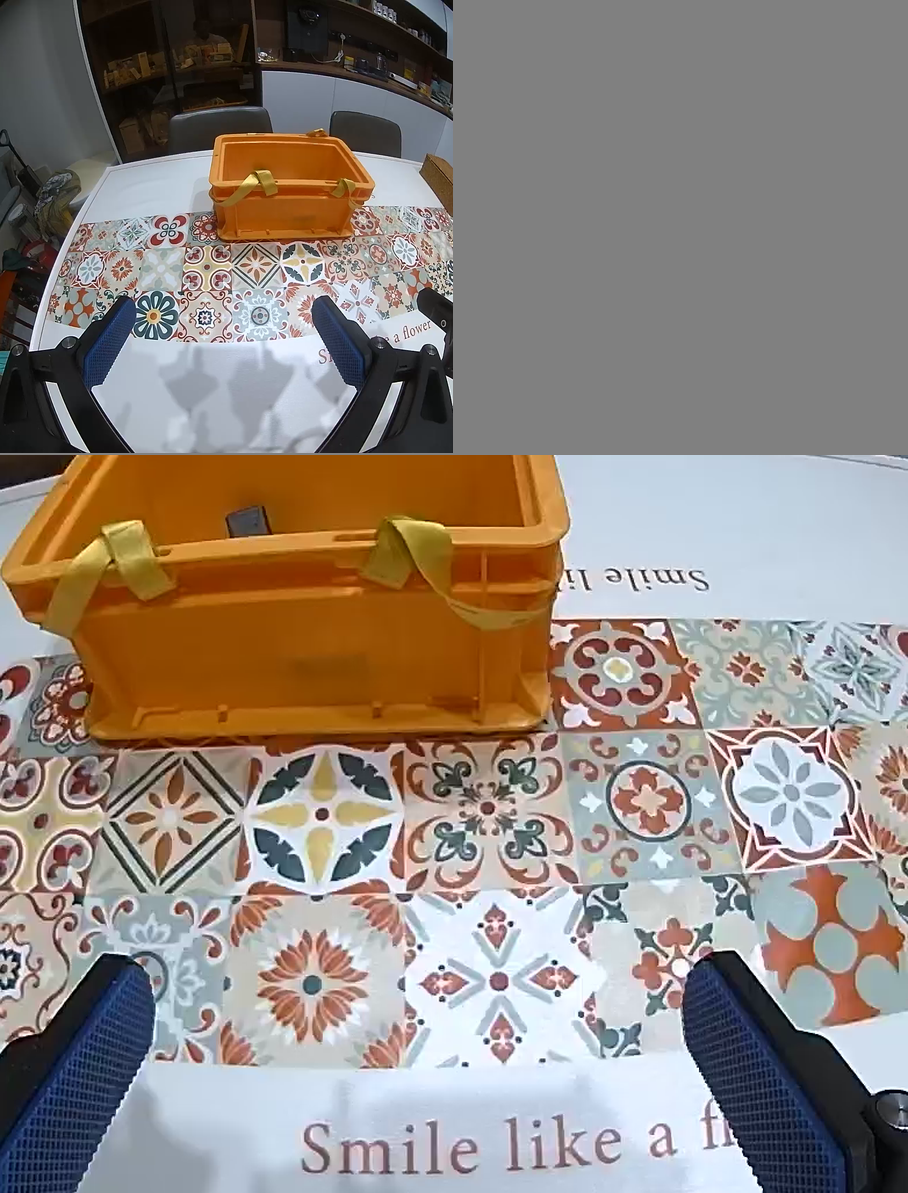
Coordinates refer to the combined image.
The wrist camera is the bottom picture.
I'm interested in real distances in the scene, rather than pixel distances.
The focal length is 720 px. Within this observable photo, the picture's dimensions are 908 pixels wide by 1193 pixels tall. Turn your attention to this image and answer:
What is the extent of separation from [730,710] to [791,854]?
0.348 feet

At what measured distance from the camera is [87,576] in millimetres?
299

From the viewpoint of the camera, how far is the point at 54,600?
1.010 feet

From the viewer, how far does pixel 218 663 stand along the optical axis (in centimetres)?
37.5

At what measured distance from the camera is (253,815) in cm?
39.6

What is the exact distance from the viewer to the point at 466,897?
37.0 cm

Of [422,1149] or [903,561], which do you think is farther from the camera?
[903,561]

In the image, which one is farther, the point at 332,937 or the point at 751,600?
the point at 751,600

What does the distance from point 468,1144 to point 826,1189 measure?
0.850 feet

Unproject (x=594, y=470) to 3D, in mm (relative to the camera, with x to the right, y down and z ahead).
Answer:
(130, -316, 583)

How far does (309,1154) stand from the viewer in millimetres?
301

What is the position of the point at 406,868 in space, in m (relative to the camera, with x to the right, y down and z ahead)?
(-0.025, 0.024, 0.378)

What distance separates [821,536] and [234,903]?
1.838 ft

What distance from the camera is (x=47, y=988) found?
33.9cm

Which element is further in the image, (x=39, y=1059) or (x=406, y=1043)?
(x=406, y=1043)

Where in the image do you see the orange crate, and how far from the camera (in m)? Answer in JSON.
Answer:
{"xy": [290, 654], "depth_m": 0.371}

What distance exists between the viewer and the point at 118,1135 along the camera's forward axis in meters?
0.30

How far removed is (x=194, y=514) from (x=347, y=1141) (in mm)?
427
